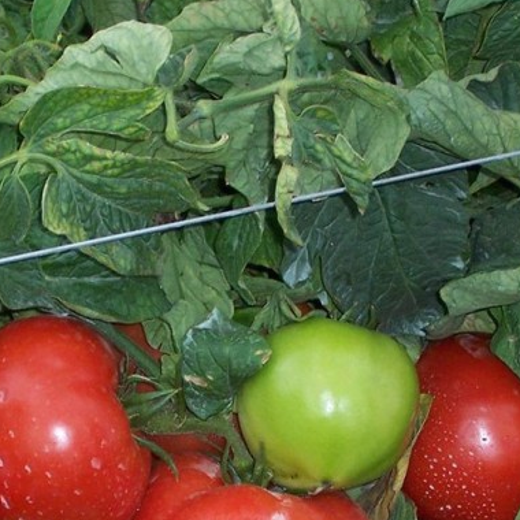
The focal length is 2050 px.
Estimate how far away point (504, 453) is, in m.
0.80
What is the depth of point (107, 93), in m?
0.71
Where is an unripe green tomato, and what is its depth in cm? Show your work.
Location: (330, 404)
Edges: (253, 453), (408, 355)
Size in pixels = √((408 − 253)² + (453 − 355)²) = 183 px
Real size ≈ 6.8 cm
Depth = focal length × real size / size in pixels = 2050 × 6.8 / 183 = 76.2 cm
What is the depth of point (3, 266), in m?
0.77
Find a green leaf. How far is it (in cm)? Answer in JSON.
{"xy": [517, 286], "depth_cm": 75.5}
